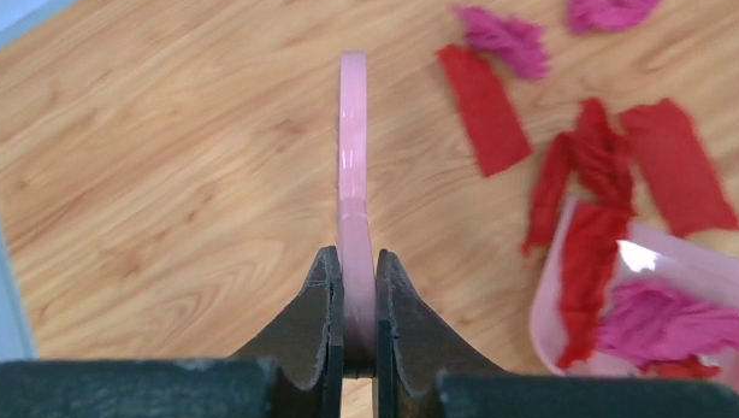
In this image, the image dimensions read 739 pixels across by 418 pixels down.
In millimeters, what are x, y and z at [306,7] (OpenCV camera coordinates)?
(-56, -179, 459)

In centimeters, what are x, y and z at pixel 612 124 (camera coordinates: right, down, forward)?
(18.2, -6.3, 38.9)

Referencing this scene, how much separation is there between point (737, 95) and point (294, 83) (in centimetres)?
34.2

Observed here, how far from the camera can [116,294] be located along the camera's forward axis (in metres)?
0.45

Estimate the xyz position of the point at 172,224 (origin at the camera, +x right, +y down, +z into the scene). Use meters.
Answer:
(-0.169, 0.013, 0.446)

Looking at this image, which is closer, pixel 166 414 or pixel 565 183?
pixel 166 414

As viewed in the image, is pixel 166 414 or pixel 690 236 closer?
pixel 166 414

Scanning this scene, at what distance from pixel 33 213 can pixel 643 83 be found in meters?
0.54

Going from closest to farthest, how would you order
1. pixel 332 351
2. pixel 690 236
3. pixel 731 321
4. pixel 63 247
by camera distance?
pixel 332 351, pixel 731 321, pixel 690 236, pixel 63 247

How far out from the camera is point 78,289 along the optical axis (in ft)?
1.49

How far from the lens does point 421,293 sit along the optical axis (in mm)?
396

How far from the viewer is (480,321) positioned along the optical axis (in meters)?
0.38

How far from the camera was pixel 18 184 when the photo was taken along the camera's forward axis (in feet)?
1.59

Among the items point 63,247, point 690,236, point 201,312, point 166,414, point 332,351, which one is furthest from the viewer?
point 63,247

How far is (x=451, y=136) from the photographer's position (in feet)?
1.35

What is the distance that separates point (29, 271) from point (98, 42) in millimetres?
224

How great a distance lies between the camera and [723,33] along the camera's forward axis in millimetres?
386

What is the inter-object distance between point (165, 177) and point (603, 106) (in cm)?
36.4

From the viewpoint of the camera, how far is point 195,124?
1.509 ft

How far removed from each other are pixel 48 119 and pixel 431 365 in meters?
0.54

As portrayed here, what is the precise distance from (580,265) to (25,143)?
1.656 ft

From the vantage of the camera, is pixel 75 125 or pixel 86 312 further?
pixel 75 125

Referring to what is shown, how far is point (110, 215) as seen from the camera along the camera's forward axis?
1.509ft
